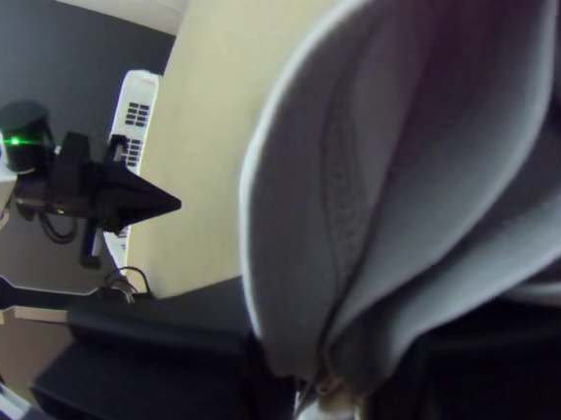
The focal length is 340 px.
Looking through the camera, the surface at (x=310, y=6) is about 13.2 in away.
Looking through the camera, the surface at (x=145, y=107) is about 42.1 in away.
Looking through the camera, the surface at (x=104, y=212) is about 12.4 in away.
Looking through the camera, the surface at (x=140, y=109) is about 42.0 in away.
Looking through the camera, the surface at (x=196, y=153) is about 20.4 in away.
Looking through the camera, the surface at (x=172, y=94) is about 25.3 in away.
